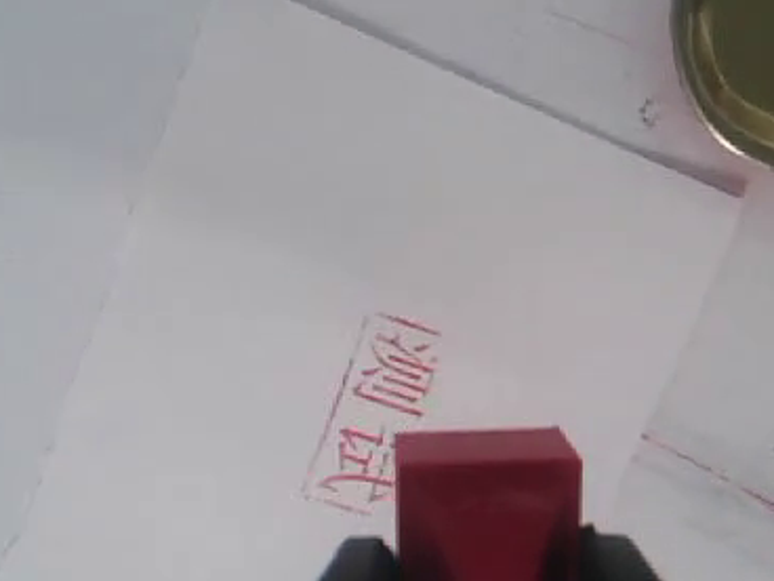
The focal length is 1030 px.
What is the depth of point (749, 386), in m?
0.213
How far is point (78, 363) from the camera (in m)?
0.204
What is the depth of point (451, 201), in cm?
20.2
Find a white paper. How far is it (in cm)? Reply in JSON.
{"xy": [360, 224], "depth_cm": 20.1}
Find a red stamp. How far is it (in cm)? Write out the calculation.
Pixel: (394, 367)
Endpoints: (342, 508), (412, 321)
Span in pixels = sqrt((412 - 342)^2 + (508 - 321)^2) = 200 px
Physical span ≈ 4.2 cm
Depth = focal length * physical span / span in pixels = 1030 * 4.2 / 200 = 21.6 cm
